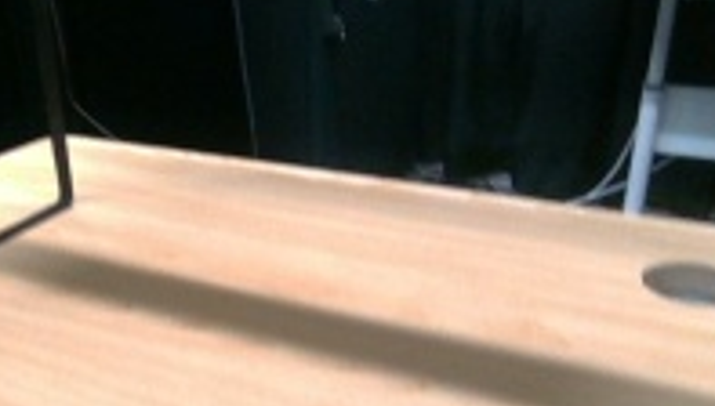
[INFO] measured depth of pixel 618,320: 0.368 metres
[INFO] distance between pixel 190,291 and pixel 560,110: 1.858 metres
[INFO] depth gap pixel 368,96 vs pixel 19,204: 1.624 metres
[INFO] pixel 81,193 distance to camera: 0.509 metres
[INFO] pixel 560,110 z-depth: 2.122 metres
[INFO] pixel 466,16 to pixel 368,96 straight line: 0.361 metres
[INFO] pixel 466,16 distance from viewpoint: 2.224 metres
